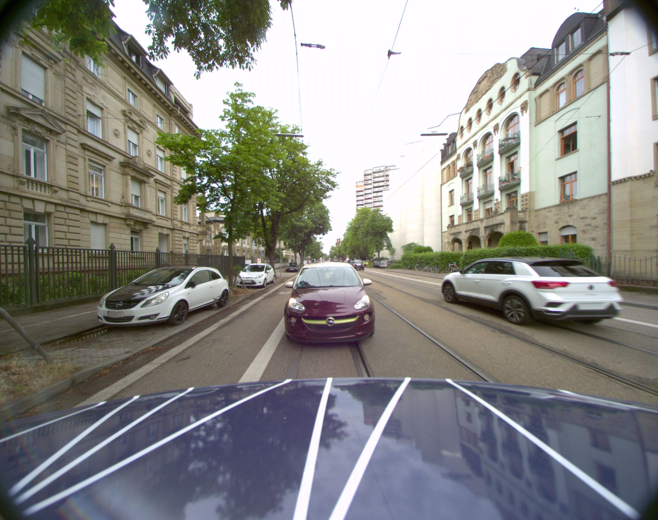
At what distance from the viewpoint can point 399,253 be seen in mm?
61757

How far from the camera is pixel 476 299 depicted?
6.34 meters

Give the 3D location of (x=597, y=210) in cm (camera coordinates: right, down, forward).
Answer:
(1708, -334, 1475)

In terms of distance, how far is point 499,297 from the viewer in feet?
17.9

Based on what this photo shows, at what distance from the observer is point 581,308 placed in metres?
3.77

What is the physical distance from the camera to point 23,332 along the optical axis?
17.8ft

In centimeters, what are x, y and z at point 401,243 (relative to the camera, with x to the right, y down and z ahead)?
(1683, -449, 5424)

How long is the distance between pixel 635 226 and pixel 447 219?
20114 millimetres

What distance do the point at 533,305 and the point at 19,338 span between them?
1084 centimetres

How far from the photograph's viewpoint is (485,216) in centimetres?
2467

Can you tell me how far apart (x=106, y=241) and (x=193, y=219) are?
1052 cm

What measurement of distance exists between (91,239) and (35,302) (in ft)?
33.8

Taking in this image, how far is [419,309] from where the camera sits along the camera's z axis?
756 cm

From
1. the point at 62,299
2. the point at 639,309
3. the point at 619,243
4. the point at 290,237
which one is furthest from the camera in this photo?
the point at 290,237

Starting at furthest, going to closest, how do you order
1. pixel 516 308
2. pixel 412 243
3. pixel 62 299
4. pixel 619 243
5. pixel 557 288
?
1. pixel 412 243
2. pixel 619 243
3. pixel 62 299
4. pixel 516 308
5. pixel 557 288

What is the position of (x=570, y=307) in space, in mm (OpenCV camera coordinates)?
(4093, 769, 3937)

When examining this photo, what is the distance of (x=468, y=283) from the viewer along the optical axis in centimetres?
670

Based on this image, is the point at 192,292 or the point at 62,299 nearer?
the point at 192,292

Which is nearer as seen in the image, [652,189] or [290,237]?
[652,189]

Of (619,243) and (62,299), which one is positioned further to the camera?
(619,243)

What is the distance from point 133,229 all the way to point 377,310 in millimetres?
19870

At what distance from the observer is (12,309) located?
6.68 m

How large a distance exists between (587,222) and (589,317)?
17.8 m
